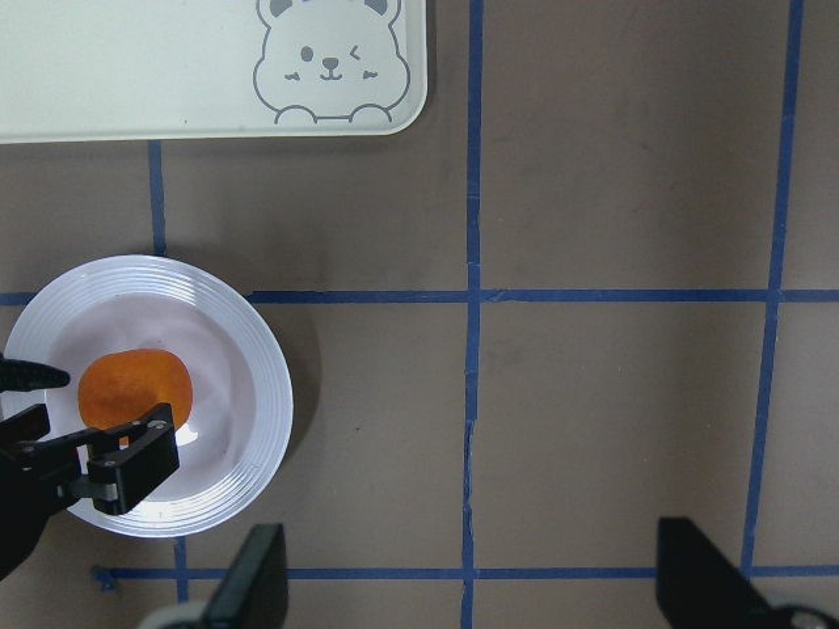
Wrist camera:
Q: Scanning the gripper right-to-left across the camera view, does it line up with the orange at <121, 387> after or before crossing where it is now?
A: after
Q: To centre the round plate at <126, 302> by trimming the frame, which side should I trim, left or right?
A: right
